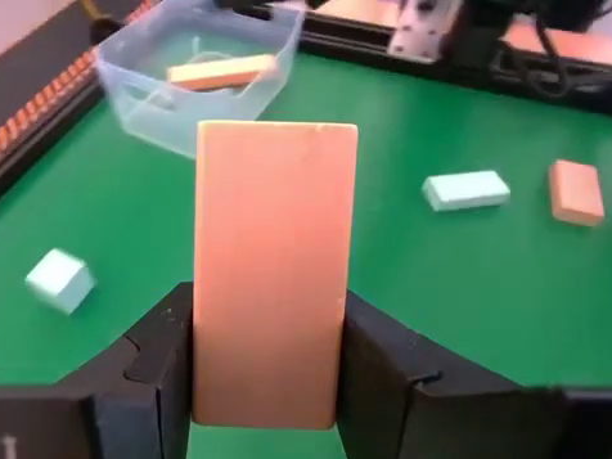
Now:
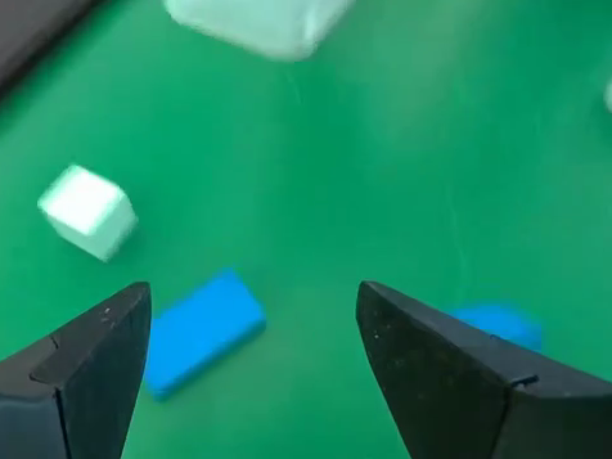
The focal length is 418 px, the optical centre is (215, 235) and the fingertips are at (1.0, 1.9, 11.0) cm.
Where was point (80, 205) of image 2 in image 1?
[53, 277]
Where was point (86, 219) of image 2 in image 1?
[57, 286]
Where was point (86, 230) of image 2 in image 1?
[57, 293]
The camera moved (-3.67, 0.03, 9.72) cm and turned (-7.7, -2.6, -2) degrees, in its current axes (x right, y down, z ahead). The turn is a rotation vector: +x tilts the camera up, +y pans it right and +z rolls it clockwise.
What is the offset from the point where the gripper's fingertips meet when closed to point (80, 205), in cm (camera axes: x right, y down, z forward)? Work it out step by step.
In image 1: (53, 277)
Lens distortion: small
With the camera's turn undone = (53, 277) rotated by (7.7, 2.6, 2) degrees = (75, 215)
Shift in y = 215 - 205 = 10 px
Pixels from centre = 215 - 235 = -20 px
Depth = (focal length * move down - pixels from centre * move ahead) / shift = (418 * 0.03 - (-20) * 9.72) / 10 = (12.54 - (-194.4)) / 10 = 206.94 / 10 = 20.7 cm
Right of the camera = (x - centre x) * depth / focal length = (80 - 215) * 20.7 / 418 = -6.7 cm
Down from the camera = (y - centre y) * depth / focal length = (205 - 235) * 20.7 / 418 = -1.5 cm
From the fingertips = (right, down, depth) - fingertips = (-6.7, -1.5, 20.7) - (1.0, 1.9, 11.0) = (-7.7, -3.4, 9.7) cm
Is that point where the fingertips would close? no
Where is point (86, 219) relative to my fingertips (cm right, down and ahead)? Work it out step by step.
In image 1: (57, 286)
Lens distortion: small
With the camera's turn undone = (57, 286) rotated by (7.7, 2.6, 2) degrees = (79, 224)
Shift in x = 79 - 86 = -7 px, too small to triangulate
Estimated depth: about 19.6 cm
Right of the camera = (x - centre x) * depth / focal length = (86 - 215) * 19.6 / 418 = -6.0 cm
Down from the camera = (y - centre y) * depth / focal length = (219 - 235) * 19.6 / 418 = -0.8 cm
From the fingertips = (right, down, depth) - fingertips = (-6.0, -0.8, 19.6) - (1.0, 1.9, 11.0) = (-7.0, -2.7, 8.6) cm
Is that point where the fingertips would close? no
